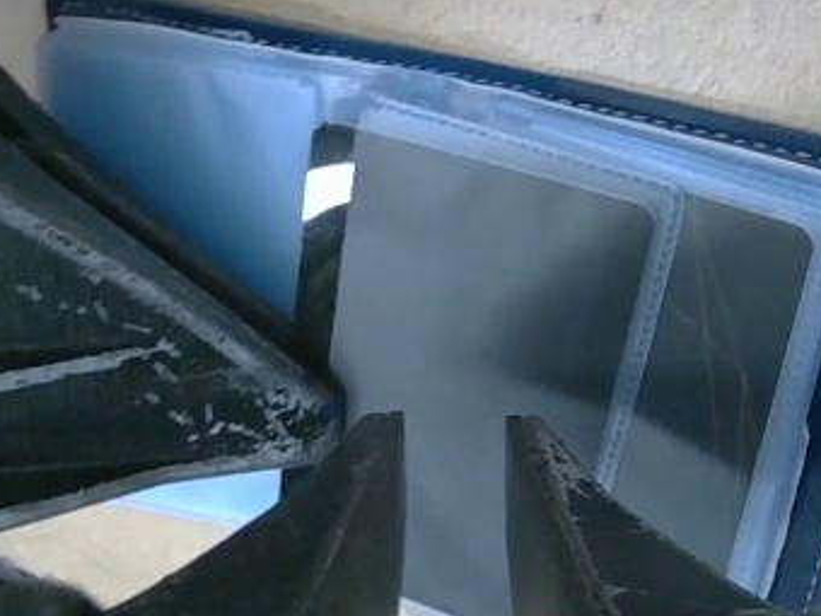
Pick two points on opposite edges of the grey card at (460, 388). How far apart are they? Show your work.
Actual size ≈ 4.7 cm
Edge pixels: (332, 357), (604, 424)
Size in the image = √((604 − 332)² + (424 − 357)²) = 280 px
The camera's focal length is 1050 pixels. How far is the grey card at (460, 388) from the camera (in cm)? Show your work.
Depth = focal length × actual size ÷ size in the image = 1050 × 4.7 ÷ 280 = 17.6 cm
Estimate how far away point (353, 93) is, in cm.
16.6
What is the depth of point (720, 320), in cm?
15.4
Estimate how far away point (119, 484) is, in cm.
16.1
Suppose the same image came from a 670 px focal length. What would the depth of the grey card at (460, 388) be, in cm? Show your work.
Depth = focal length × actual size ÷ size in the image = 670 × 4.7 ÷ 280 = 11.2 cm
